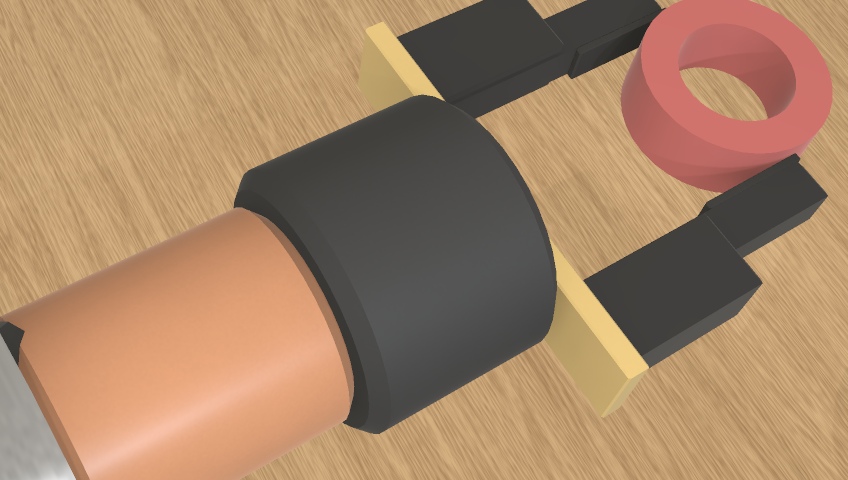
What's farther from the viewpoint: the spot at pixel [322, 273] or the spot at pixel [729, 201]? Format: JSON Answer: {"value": "spot at pixel [729, 201]"}
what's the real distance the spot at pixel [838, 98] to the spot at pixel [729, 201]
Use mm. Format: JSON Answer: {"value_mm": 1366}
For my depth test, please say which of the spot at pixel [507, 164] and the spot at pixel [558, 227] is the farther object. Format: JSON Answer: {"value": "spot at pixel [558, 227]"}
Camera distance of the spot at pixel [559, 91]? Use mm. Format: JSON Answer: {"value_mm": 1568}
